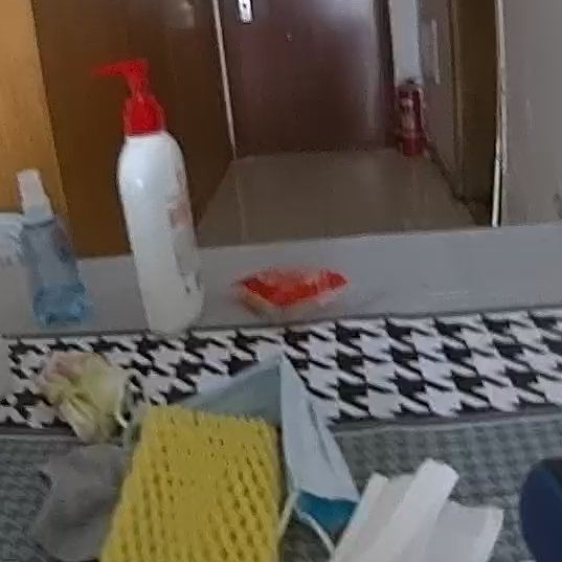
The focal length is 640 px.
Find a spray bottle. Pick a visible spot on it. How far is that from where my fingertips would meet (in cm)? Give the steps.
Where the fingertips would meet: pixel (257, 454), depth ≈ 12.9 cm
Spray bottle: pixel (149, 163), depth ≈ 42.9 cm
Ahead = object depth − fingertip depth = 42.9 − 12.9 = 30.0 cm
Right of the fingertips ≈ -7.1 cm
Down from the fingertips ≈ -11.4 cm
Total distance = √(ahead² + right² + down²) = √(30.0² + (-7.1)² + (-11.4)²) = 32.9 cm
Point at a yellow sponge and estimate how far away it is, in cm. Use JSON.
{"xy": [189, 555], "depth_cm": 24.2}
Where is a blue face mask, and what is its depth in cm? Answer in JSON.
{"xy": [323, 493], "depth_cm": 27.5}
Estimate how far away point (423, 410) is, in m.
0.357
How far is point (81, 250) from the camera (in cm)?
162.9
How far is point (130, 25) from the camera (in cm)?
209.6
